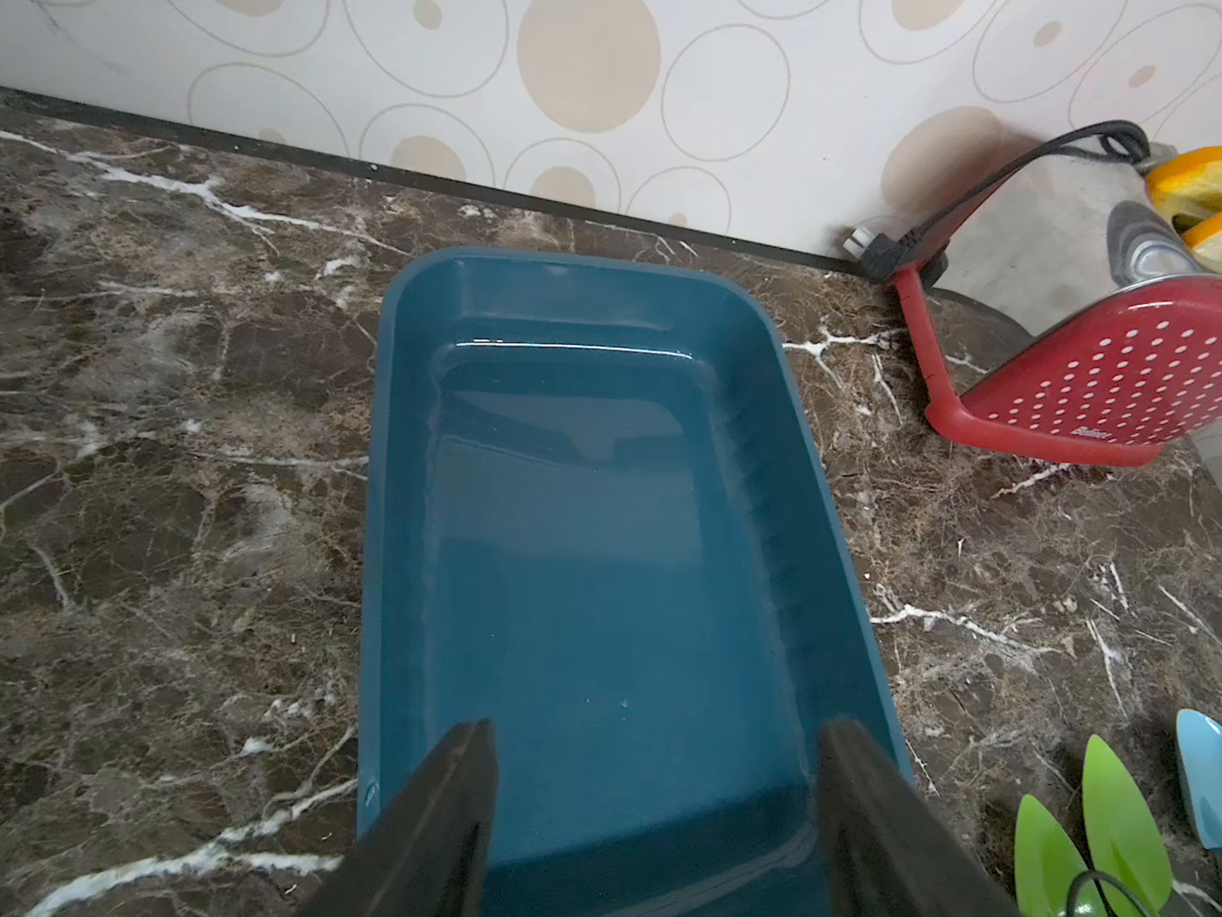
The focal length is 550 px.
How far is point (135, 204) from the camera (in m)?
0.348
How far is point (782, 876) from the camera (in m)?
0.288
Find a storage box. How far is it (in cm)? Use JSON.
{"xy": [598, 540], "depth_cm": 34.5}
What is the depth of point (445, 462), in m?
0.335
